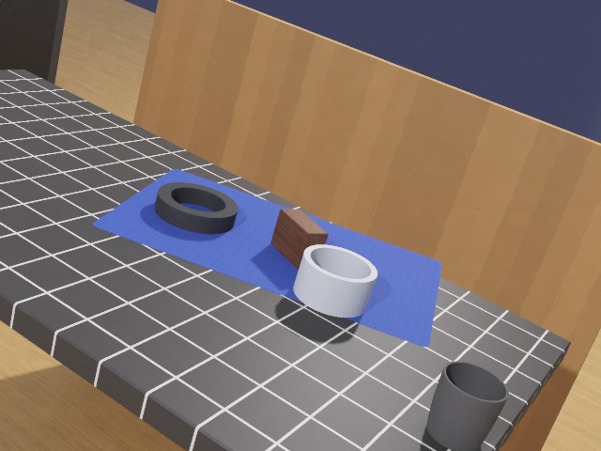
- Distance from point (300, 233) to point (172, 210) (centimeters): 17
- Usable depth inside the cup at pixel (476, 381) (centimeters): 6
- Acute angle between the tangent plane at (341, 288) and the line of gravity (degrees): 0
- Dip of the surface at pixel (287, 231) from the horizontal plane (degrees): 90
